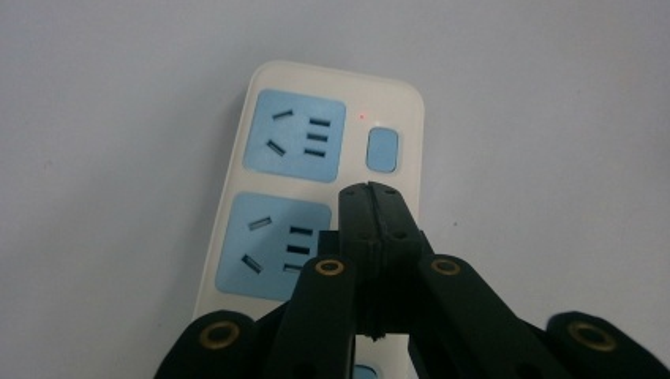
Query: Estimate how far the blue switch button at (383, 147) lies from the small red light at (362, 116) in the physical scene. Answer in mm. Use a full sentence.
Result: The segment joining the small red light at (362, 116) and the blue switch button at (383, 147) has a length of 15mm.
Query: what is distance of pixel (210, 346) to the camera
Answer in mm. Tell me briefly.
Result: The camera sees pixel (210, 346) at a depth of 54mm.
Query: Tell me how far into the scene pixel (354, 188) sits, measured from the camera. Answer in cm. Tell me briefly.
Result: The range from the camera to pixel (354, 188) is 12.0cm.
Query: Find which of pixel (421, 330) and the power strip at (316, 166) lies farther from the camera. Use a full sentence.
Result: Of pixel (421, 330) and the power strip at (316, 166), the camera is farther from the power strip at (316, 166).
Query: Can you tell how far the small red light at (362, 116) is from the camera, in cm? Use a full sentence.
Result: The range from the camera to the small red light at (362, 116) is 13.3cm.
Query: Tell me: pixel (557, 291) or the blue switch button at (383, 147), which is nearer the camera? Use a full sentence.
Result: Of pixel (557, 291) and the blue switch button at (383, 147), the camera is closer to the blue switch button at (383, 147).
